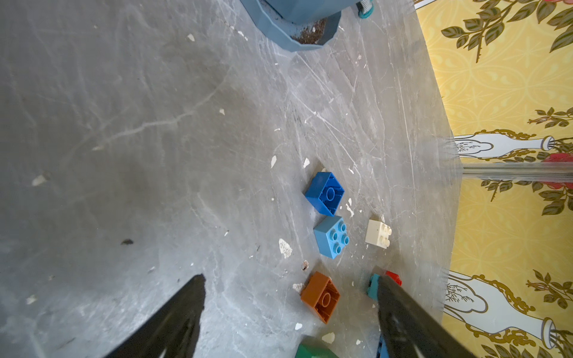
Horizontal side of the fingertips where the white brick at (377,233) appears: right
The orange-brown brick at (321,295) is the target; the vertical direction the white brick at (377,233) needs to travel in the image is down.
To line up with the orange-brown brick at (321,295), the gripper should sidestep right.
